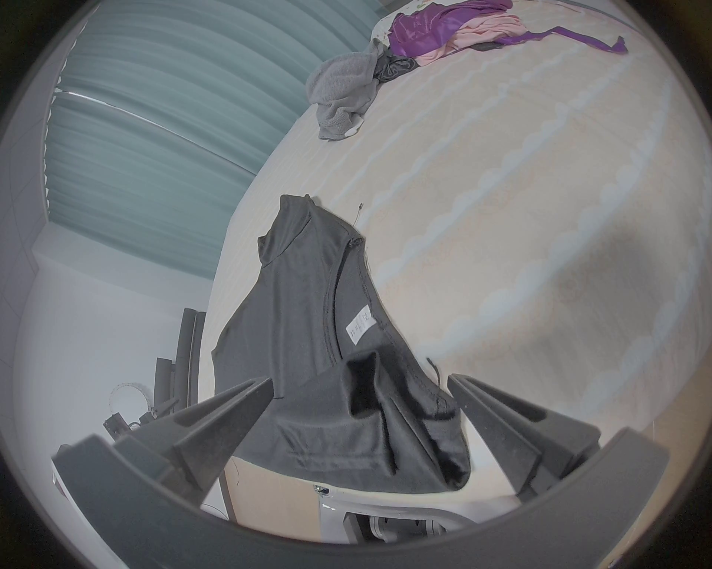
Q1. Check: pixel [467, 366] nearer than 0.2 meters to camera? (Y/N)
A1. Y

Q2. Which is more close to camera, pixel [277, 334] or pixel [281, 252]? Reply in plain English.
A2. Pixel [277, 334] is closer to the camera.

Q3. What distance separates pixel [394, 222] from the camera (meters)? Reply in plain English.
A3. Around 0.179 meters.

